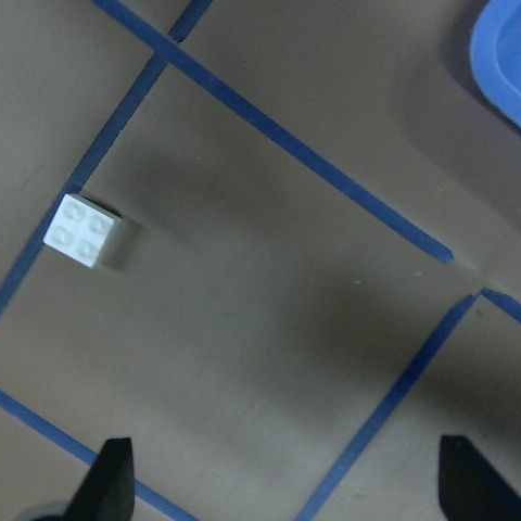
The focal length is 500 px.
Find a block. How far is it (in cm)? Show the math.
Position in the image: (80, 227)
Edges: (54, 216), (106, 242)
Apparent span = sqrt((106 - 54)^2 + (242 - 216)^2) = 58 px
Actual span ≈ 3.5 cm
Distance from the camera = focal length * actual span / apparent span = 500 * 3.5 / 58 = 30.2 cm
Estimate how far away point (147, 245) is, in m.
0.32
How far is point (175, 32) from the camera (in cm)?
30.3
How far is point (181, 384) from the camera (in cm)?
32.7
